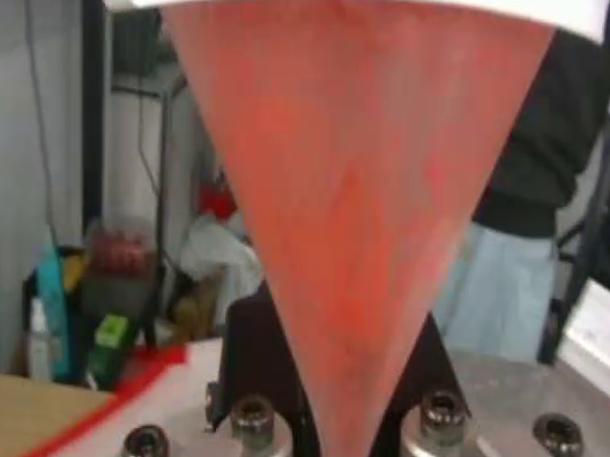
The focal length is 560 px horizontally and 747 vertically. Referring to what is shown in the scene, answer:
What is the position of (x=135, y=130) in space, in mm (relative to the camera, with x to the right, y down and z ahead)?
(-504, -216, 1643)

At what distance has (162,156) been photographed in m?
1.719

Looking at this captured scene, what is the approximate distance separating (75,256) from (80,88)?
30.9cm

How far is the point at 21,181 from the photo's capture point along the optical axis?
1.061m

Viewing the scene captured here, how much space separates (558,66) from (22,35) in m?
0.907

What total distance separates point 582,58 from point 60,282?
88.9 cm

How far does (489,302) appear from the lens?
931 millimetres

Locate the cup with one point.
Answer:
[358,200]

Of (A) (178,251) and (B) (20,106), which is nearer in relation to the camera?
(B) (20,106)

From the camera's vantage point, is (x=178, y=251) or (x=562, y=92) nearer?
(x=562, y=92)

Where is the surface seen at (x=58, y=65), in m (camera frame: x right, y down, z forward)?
(-0.512, -0.254, 1.137)

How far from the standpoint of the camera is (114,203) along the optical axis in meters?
1.565

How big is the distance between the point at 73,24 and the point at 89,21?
0.034 m

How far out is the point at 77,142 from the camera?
127.3 cm

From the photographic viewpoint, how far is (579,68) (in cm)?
83.9

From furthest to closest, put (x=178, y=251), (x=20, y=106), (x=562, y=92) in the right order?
(x=178, y=251) → (x=20, y=106) → (x=562, y=92)

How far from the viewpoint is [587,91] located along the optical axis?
2.798ft

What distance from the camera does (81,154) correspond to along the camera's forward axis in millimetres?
1286
